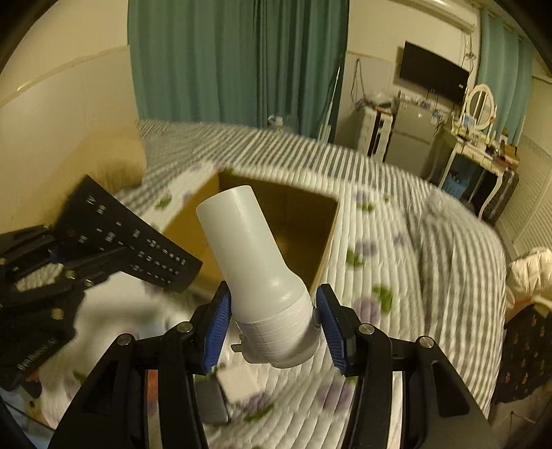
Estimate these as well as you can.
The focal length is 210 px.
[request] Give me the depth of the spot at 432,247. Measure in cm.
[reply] I'd say 28.8 cm.
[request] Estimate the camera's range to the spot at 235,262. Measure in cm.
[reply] About 9.5 cm.
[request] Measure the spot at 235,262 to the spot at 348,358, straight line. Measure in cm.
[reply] I'd say 6.3 cm.
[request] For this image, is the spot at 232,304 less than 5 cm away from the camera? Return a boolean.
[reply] false
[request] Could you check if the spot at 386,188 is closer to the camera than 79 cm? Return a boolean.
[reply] true
